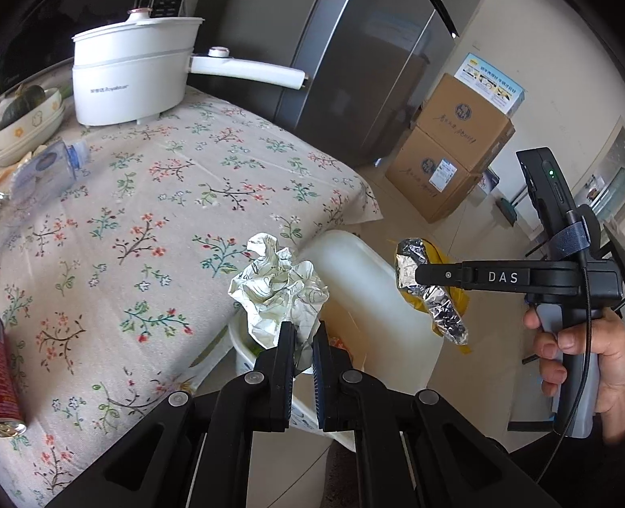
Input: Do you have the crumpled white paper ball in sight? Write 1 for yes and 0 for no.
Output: 1
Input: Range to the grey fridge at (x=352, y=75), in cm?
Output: The depth is 49.0 cm.
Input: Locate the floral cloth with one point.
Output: (x=150, y=220)
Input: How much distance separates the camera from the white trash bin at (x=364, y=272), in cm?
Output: Estimated at 36.1 cm.
